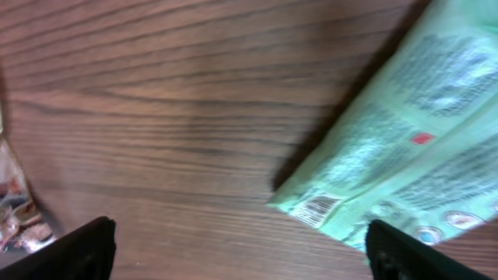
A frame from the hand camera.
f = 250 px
Looking at this photo, which side of the barcode holds the teal packet near column 400, row 168, right or left?

right

Printed on a clear overhead transparency and flipped over, which side of the barcode would the teal packet near column 400, row 168 show up on, left or right?

left

